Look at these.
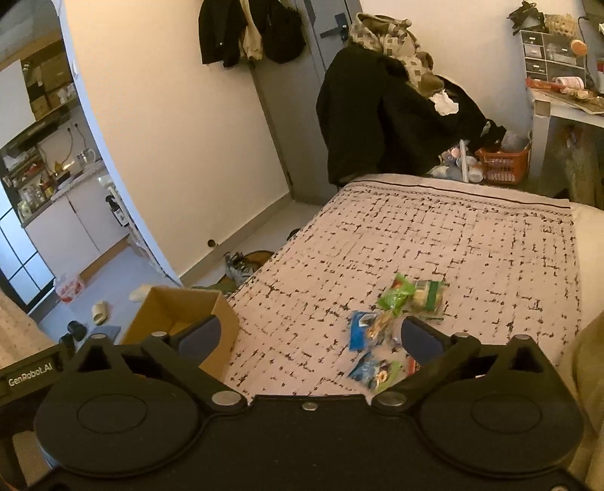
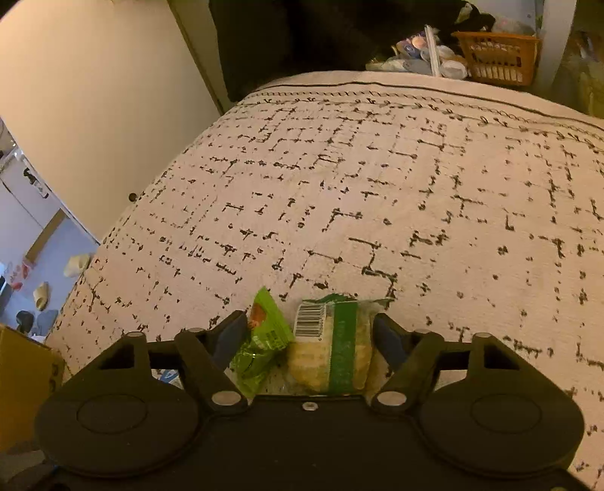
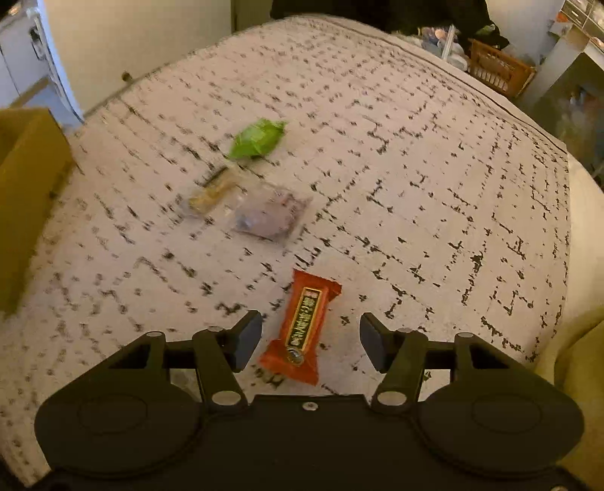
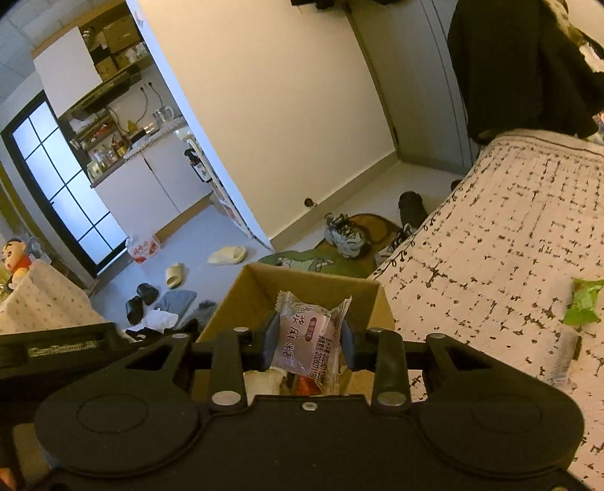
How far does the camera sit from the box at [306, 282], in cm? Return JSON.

{"answer_cm": 26.9}

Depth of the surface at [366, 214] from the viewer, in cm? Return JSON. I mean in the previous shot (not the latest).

{"answer_cm": 21.5}

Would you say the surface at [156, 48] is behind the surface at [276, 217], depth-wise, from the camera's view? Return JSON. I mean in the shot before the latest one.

{"answer": true}

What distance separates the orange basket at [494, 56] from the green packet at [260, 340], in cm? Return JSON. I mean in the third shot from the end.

{"answer_cm": 44.9}

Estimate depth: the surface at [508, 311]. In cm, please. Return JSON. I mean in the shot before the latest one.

{"answer_cm": 17.3}

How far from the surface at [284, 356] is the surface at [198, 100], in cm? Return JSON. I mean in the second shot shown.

{"answer_cm": 142.4}

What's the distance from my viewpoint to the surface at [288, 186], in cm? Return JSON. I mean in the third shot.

{"answer_cm": 22.7}

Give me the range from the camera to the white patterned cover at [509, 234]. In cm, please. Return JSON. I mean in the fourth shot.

{"answer_cm": 29.6}

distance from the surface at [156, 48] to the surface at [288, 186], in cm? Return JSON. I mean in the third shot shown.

{"answer_cm": 129.1}

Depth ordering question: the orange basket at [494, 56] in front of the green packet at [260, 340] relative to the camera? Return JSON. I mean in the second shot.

{"answer": false}

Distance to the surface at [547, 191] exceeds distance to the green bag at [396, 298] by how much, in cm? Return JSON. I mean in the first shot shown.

{"answer_cm": 22.2}

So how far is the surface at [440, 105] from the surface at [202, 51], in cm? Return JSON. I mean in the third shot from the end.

{"answer_cm": 127.4}

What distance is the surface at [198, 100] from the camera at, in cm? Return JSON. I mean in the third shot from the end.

{"answer_cm": 119.6}

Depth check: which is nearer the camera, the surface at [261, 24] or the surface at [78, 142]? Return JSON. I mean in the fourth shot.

{"answer": "surface at [261, 24]"}

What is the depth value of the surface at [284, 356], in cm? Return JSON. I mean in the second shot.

{"answer_cm": 14.7}

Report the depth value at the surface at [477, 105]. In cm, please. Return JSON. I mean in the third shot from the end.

{"answer_cm": 24.4}

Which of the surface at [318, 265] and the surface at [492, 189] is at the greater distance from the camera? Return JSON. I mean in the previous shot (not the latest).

{"answer": "surface at [492, 189]"}

